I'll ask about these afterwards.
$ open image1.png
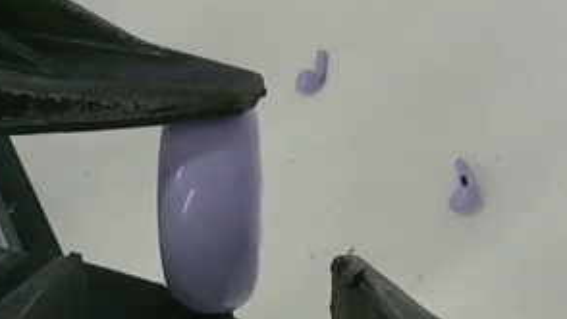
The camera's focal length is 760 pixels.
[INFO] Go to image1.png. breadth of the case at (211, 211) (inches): 0.8
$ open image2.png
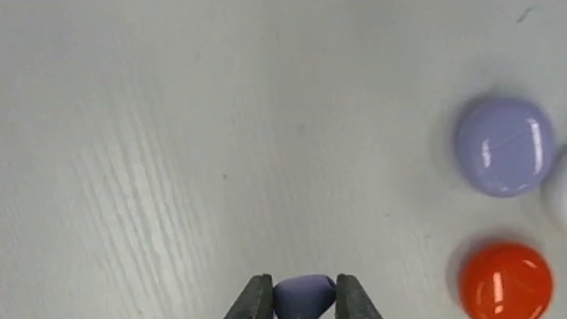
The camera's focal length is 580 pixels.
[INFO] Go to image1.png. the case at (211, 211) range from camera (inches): 5.5
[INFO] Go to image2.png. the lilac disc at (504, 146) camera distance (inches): 10.8
